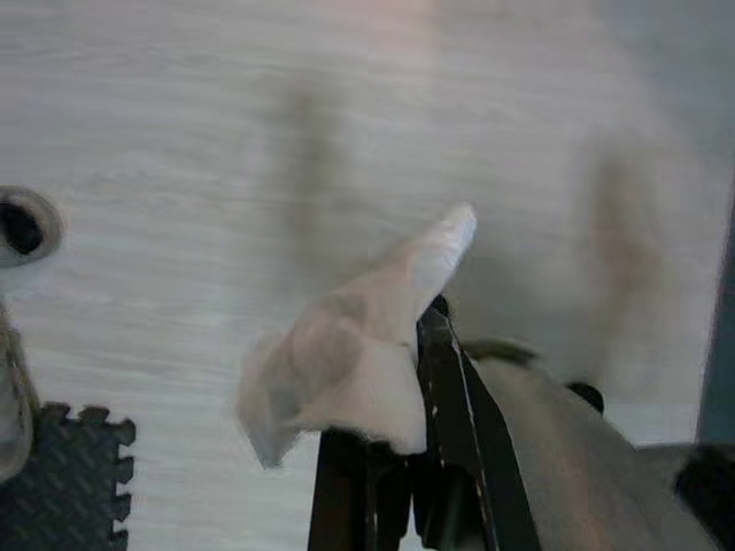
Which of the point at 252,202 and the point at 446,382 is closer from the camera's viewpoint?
the point at 446,382

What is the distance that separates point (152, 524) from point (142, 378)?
204mm

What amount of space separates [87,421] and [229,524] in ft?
0.778

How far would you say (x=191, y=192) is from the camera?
611 millimetres

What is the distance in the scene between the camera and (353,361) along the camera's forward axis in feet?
0.242

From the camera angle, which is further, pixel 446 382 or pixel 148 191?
pixel 148 191

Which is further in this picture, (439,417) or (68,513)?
(68,513)

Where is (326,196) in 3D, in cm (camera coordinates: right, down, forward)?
(-6.1, -10.2, 62.0)

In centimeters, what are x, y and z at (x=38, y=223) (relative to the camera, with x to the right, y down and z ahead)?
(-43.5, -6.5, 60.0)

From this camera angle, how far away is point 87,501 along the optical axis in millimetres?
621

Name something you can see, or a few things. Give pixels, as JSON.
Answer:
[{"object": "crumpled white tissue", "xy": [345, 356]}]

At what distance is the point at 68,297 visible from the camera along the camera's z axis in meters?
0.613

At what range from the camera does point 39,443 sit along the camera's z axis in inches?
24.02

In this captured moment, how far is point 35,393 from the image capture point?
61.9cm

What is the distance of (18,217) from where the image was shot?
593 mm

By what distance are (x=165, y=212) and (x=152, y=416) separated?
0.909 feet

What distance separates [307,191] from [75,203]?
1.004ft

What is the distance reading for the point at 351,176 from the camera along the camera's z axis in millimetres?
619
